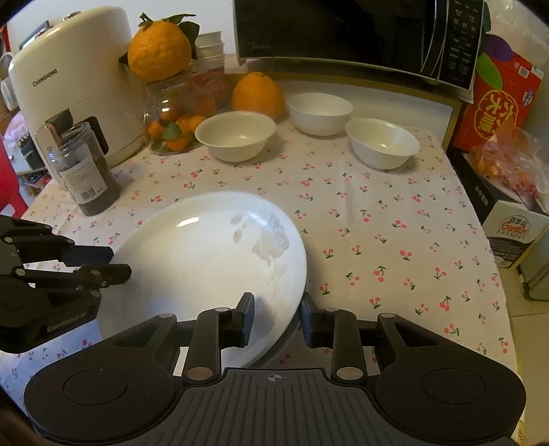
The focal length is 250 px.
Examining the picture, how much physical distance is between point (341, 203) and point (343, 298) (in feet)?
0.410

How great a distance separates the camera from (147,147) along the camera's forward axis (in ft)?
1.347

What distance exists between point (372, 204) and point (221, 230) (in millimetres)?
186

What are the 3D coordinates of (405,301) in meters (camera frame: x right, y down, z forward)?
(0.122, 0.060, 0.212)

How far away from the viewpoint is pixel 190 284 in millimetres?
193

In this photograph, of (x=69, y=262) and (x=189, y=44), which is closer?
(x=69, y=262)

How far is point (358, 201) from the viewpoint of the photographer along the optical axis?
0.979ft

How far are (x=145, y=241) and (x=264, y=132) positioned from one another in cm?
24.4

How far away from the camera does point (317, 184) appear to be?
32.2cm

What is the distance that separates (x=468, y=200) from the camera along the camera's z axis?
293 mm

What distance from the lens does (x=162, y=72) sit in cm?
27.9

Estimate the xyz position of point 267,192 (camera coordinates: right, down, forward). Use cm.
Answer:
(-1.0, -5.4, 31.2)

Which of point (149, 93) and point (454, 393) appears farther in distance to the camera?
point (149, 93)

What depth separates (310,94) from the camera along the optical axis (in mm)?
416

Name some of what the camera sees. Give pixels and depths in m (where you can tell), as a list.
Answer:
- microwave [353,34]: 0.318 m
- dark-filled jar [86,168]: 0.255 m
- Changhong appliance [76,79]
- bag [504,161]
- large orange [257,94]: 0.381 m

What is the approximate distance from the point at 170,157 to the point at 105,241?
0.564 ft

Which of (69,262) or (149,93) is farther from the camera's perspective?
(149,93)

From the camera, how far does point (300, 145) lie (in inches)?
15.11
